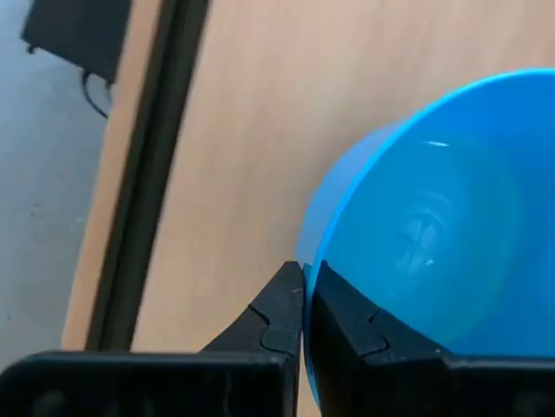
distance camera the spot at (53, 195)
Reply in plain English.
About 1.001 m from the camera.
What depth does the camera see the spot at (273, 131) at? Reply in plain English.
Somewhere near 0.148 m.
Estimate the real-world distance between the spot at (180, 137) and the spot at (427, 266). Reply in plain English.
0.111 m or so.
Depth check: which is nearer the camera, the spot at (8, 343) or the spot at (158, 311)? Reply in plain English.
Closer: the spot at (158, 311)
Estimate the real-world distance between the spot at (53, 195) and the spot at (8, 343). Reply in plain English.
Close to 0.465 m.
